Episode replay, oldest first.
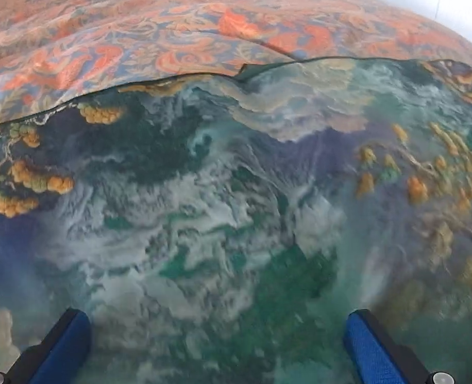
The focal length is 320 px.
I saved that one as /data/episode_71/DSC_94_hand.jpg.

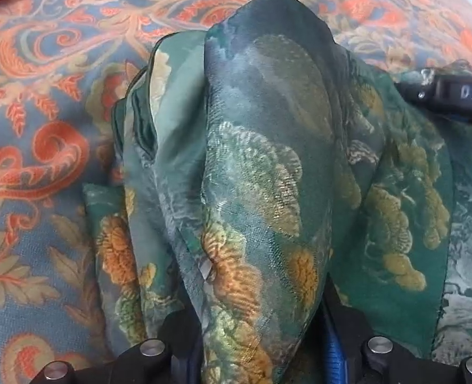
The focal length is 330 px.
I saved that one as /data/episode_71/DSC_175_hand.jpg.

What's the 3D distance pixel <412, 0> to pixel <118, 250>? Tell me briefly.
About 548 mm, straight-line.
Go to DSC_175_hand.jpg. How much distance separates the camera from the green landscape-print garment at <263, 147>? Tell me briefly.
Looks like 81 mm.
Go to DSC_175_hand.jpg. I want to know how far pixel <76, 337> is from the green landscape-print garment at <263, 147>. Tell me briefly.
Looks like 85 mm.
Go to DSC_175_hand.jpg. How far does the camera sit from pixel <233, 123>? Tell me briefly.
Maybe 83 mm.
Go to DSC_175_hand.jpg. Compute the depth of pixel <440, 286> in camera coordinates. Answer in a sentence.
Pixel <440, 286> sits about 110 mm away.
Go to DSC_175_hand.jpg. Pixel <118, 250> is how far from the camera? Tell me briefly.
Somewhere near 114 mm.
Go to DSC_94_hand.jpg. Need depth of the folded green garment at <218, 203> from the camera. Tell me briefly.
Close to 125 mm.
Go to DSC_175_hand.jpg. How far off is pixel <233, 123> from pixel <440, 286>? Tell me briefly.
Somewhere around 103 mm.
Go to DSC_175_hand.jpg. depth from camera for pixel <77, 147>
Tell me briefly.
Depth: 136 mm.
